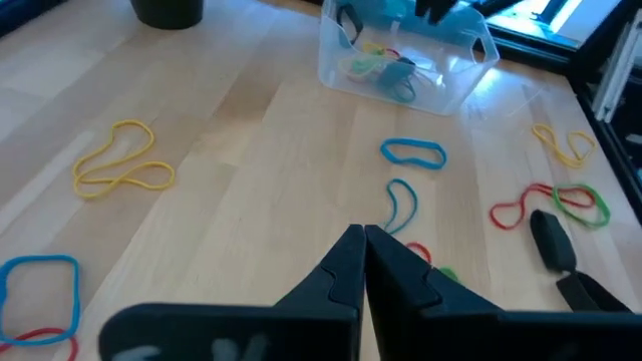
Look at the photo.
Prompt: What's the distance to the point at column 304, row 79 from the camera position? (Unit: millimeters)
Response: about 391 mm

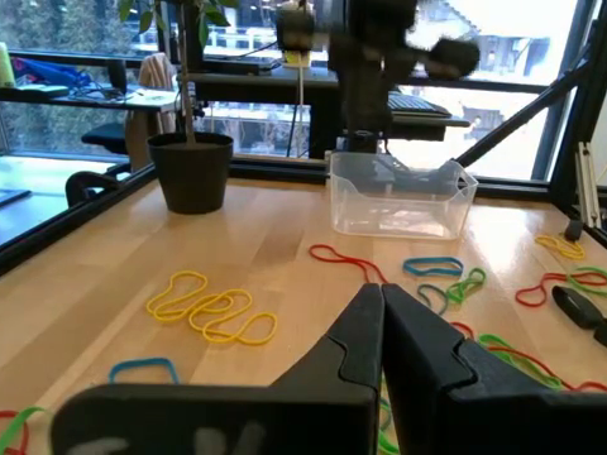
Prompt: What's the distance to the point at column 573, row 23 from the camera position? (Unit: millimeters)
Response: about 2853 mm

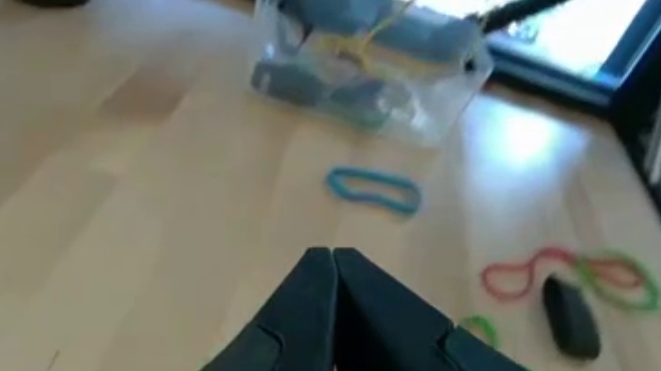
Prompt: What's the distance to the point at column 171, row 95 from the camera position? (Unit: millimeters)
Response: about 456 mm

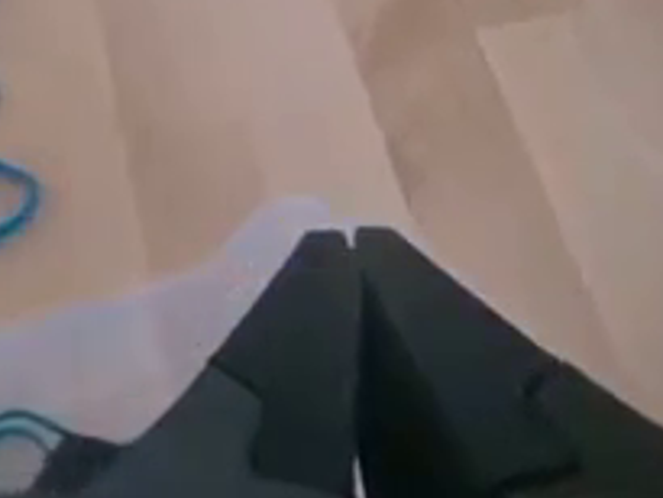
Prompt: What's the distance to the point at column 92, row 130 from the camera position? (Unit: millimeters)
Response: about 387 mm

